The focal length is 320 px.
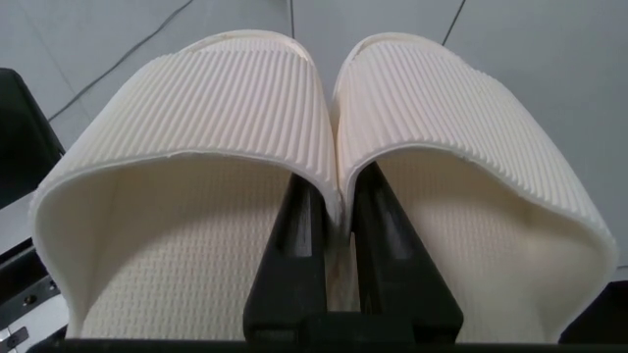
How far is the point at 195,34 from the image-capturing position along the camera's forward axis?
963 millimetres

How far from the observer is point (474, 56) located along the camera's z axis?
1.588ft

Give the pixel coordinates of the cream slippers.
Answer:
(235, 98)
